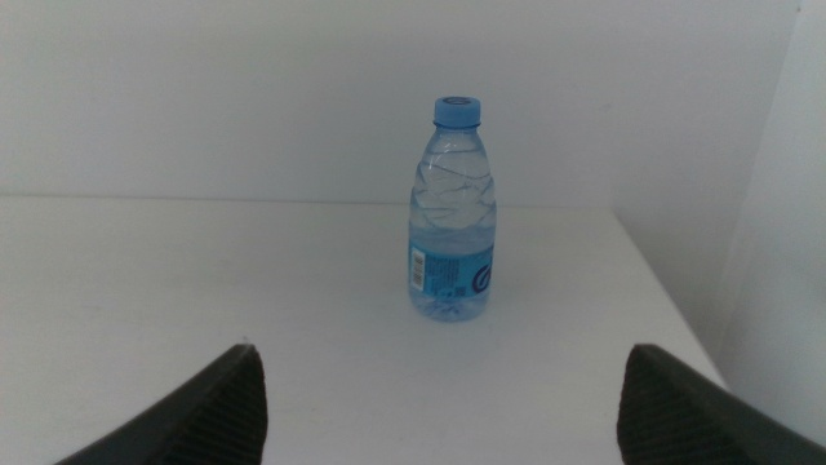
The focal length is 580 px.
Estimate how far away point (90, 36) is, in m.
0.578
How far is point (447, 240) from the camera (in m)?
0.417
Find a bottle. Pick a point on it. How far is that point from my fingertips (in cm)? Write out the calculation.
Where the fingertips would meet: at (445, 387), depth ≈ 11.9 cm
Bottle: at (452, 195), depth ≈ 40.6 cm
Forward = object depth - fingertip depth = 40.6 - 11.9 = 28.7 cm
Right of the fingertips ≈ 2.1 cm
Down from the fingertips ≈ -5.7 cm
Distance = √(forward² + right² + down²) = √(28.7² + 2.1² + (-5.7)²) = 29.3 cm
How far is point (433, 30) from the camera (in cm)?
56.9
